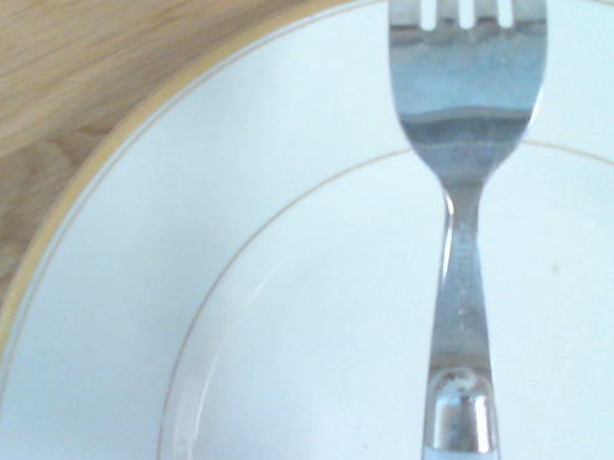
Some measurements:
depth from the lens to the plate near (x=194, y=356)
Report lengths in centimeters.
18.6 cm or so.
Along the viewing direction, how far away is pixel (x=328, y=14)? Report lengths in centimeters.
Somewhere near 18.8 cm.
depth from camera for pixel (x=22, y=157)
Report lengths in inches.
8.1 in or so.
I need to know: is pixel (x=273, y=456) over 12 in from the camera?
No
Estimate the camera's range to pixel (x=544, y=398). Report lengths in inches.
Estimated at 7.6 in.
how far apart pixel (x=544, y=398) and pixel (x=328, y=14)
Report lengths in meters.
About 0.112 m.
